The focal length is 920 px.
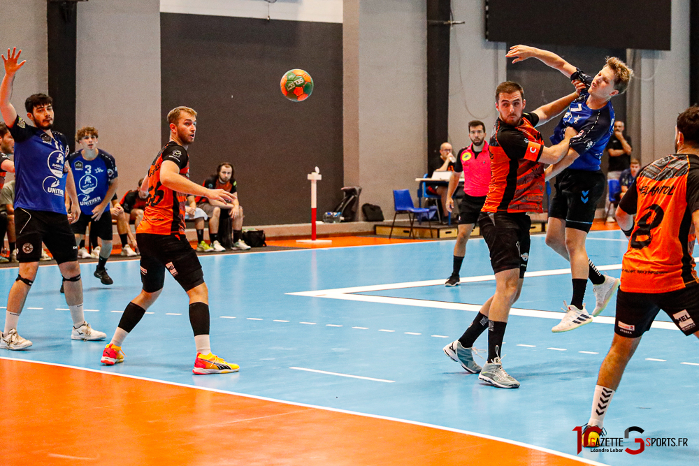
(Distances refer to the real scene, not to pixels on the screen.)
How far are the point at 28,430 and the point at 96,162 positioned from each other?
6.42m

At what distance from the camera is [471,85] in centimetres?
2158

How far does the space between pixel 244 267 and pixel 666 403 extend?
859cm

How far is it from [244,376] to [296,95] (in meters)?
8.08

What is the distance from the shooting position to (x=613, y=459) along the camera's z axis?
4.43 m

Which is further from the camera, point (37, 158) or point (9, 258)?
point (9, 258)

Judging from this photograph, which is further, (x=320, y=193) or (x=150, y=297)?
(x=320, y=193)

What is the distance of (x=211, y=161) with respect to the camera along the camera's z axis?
18.8 m

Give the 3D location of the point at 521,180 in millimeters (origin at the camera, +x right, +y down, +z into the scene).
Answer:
(1148, -349, 6109)

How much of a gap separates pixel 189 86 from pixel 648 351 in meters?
13.3

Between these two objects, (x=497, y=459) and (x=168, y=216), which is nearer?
(x=497, y=459)

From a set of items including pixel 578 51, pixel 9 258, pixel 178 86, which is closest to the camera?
pixel 9 258

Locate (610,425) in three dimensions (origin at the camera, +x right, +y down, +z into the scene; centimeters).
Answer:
(142, 105, 498)

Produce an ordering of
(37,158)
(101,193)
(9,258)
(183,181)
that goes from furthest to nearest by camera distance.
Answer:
(9,258) > (101,193) > (37,158) > (183,181)

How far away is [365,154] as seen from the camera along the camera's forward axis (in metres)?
20.3

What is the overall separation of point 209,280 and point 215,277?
300 mm

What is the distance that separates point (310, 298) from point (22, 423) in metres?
5.19

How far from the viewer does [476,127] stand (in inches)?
449

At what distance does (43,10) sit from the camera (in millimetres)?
16422

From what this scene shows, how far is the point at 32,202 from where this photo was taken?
7.49 metres

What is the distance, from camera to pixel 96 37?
16938mm

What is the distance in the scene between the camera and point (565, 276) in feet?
39.3

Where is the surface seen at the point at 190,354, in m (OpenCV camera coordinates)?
(-1.25, 0.95, 7.19)
